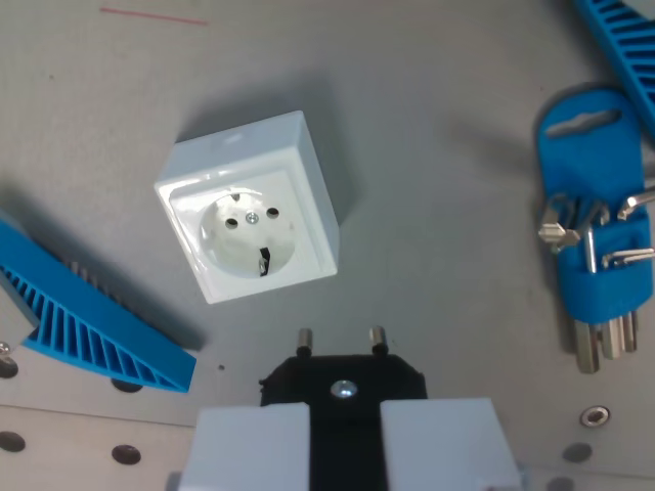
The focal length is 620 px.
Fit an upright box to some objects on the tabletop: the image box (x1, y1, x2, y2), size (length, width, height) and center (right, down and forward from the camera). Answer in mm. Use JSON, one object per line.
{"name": "white power socket", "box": [155, 111, 339, 304], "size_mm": [62, 60, 52], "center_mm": [-31, -19, 278]}

